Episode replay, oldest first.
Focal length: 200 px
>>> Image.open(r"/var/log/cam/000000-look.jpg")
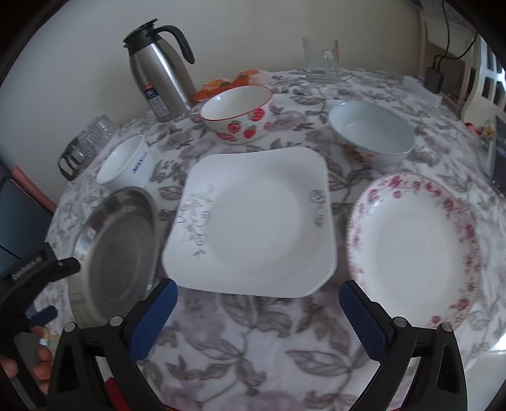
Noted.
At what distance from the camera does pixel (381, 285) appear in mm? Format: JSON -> {"answer_mm": 148}
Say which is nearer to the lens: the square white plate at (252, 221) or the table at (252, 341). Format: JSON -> {"answer": "table"}
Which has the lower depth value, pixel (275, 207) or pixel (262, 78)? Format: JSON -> {"answer": "pixel (275, 207)"}
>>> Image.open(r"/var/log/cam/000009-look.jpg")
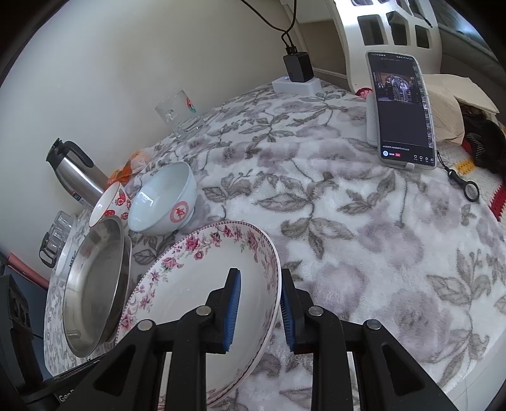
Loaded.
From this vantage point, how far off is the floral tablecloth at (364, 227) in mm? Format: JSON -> {"answer_mm": 159}
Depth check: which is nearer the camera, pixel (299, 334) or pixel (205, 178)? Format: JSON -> {"answer": "pixel (299, 334)"}
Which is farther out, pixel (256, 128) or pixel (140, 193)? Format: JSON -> {"answer": "pixel (256, 128)"}
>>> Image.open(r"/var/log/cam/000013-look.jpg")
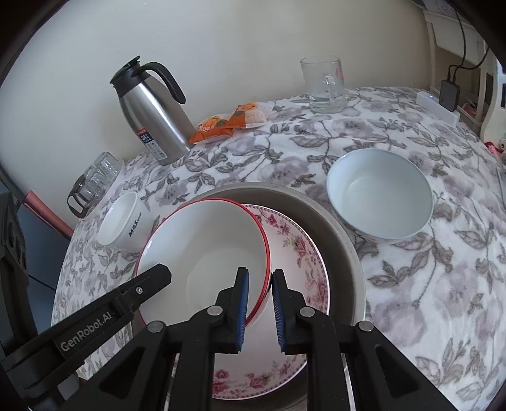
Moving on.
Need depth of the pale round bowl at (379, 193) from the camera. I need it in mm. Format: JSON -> {"answer_mm": 184}
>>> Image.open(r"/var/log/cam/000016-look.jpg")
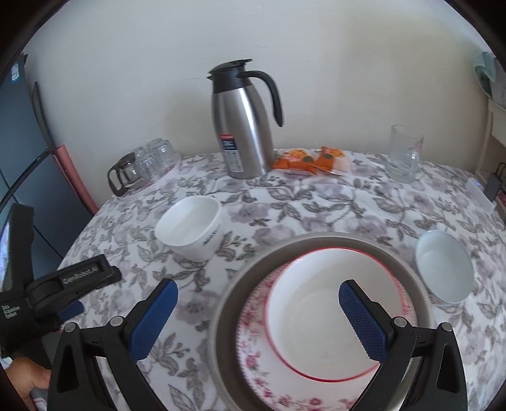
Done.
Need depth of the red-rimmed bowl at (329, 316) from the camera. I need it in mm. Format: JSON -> {"answer_mm": 186}
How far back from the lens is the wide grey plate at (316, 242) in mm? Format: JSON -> {"answer_mm": 223}
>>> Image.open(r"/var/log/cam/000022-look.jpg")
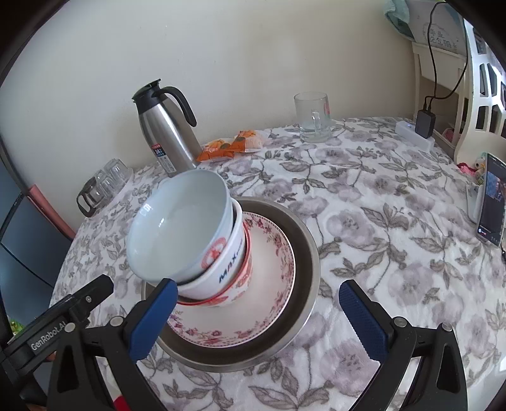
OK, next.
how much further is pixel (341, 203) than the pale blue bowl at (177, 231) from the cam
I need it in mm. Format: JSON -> {"answer_mm": 117}
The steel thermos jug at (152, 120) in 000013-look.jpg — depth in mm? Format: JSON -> {"answer_mm": 334}
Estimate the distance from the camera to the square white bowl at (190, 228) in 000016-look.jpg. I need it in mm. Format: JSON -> {"answer_mm": 365}
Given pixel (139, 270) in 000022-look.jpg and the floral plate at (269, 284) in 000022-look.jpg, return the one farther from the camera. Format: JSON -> {"answer": "floral plate at (269, 284) in 000022-look.jpg"}
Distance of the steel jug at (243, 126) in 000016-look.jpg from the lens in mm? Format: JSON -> {"answer_mm": 372}
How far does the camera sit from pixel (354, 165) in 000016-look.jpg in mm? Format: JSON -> {"answer_mm": 417}
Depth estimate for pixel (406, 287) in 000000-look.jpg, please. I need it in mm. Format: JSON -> {"answer_mm": 139}
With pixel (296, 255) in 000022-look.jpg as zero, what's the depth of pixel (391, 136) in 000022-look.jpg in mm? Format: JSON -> {"answer_mm": 171}
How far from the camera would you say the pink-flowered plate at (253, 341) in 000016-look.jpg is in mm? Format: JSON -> {"answer_mm": 167}
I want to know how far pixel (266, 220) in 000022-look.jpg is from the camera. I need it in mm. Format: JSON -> {"answer_mm": 249}
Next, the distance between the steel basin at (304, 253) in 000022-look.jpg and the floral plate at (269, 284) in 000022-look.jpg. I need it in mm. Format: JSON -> {"answer_mm": 57}
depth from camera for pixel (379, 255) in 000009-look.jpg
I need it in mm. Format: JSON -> {"answer_mm": 141}
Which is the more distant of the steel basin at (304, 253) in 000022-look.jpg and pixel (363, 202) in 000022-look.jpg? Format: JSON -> {"answer": "pixel (363, 202) in 000022-look.jpg"}
